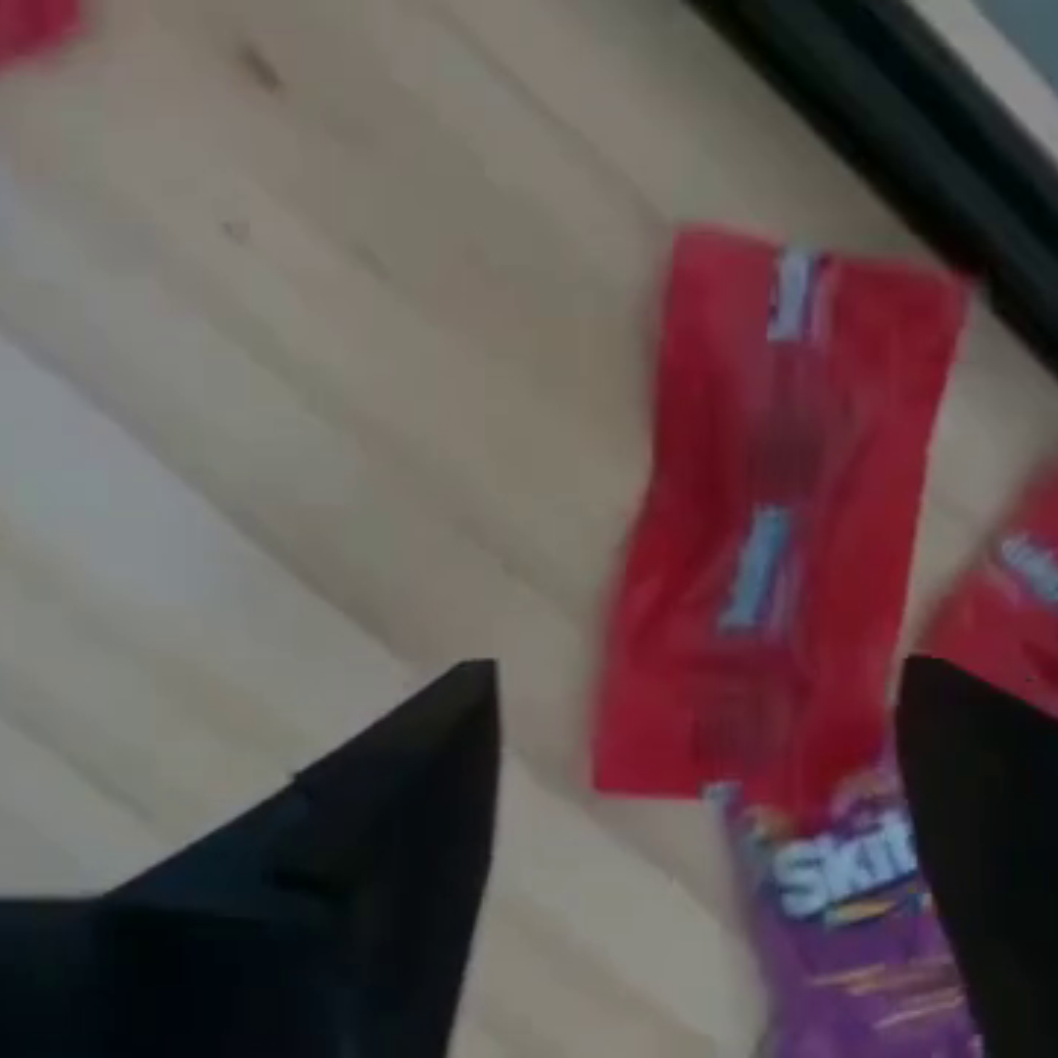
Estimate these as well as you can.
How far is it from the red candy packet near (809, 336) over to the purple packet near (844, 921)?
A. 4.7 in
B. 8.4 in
A
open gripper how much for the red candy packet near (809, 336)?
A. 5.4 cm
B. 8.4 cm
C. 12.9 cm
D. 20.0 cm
A
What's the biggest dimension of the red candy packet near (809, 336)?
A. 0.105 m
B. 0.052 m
A
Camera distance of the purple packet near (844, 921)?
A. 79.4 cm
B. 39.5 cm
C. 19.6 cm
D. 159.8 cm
C
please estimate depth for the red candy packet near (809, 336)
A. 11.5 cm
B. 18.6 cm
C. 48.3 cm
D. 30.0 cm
B
